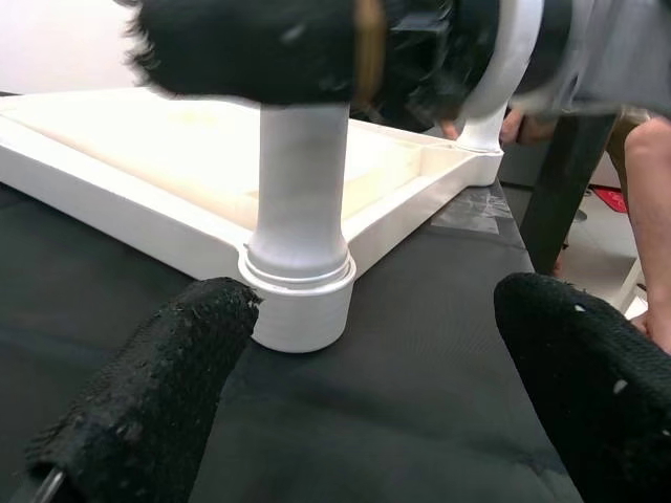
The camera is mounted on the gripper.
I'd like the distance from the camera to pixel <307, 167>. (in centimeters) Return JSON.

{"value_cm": 18.0}

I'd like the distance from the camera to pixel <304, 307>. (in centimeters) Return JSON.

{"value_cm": 21.1}

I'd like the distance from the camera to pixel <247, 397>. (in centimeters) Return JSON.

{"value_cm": 20.7}

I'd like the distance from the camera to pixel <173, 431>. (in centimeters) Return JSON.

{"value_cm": 6.4}

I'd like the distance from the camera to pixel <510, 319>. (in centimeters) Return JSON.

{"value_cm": 9.3}

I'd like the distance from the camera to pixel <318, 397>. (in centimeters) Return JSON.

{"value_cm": 21.4}

